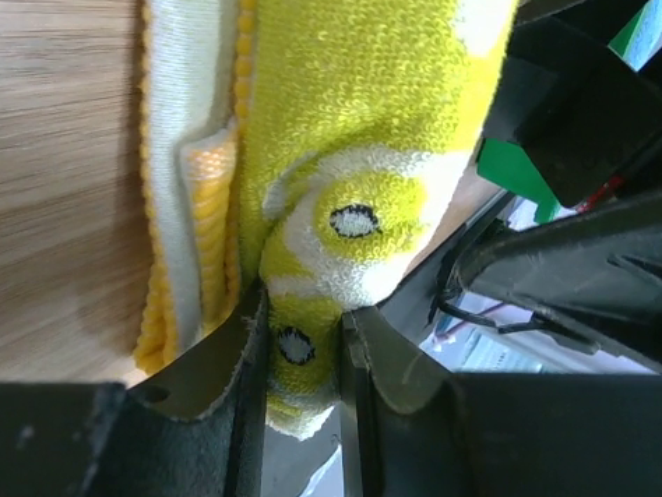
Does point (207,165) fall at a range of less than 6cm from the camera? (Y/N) N
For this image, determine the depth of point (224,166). ~11.5cm
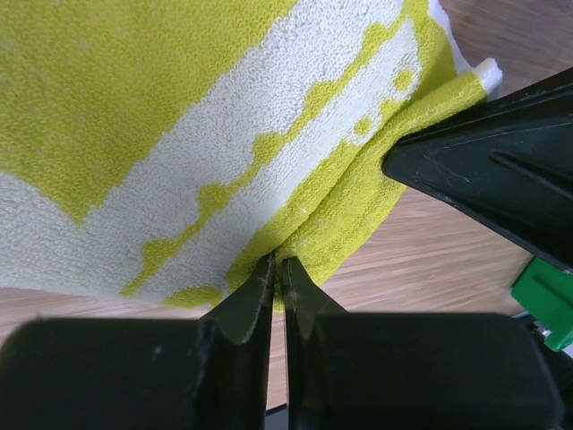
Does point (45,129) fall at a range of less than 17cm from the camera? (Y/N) Y
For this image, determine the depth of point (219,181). ~10.5cm
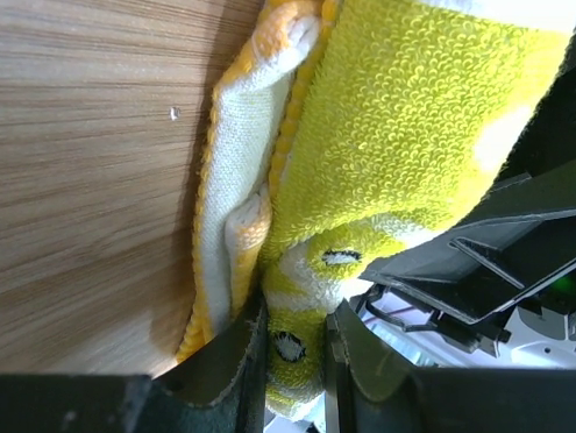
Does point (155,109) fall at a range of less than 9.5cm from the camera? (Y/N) Y
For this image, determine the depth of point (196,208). ~10.2cm
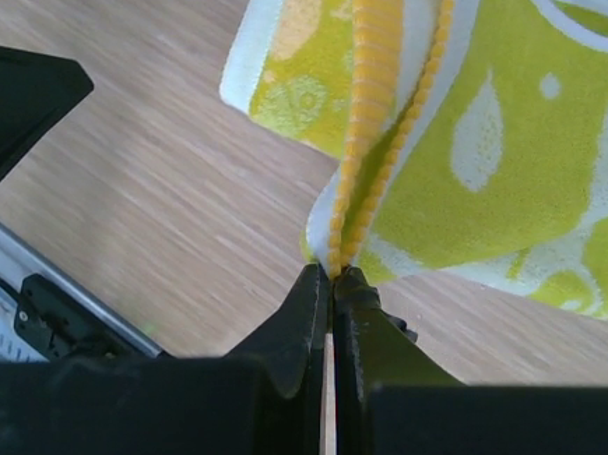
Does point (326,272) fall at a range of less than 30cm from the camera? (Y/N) Y
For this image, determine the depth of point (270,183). ~33.3cm
